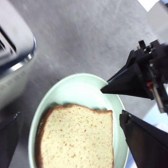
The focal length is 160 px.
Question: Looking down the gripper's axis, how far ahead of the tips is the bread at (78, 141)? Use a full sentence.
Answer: The forward distance from the fingertips along the gripper's axis to the bread at (78, 141) is 8.2 cm.

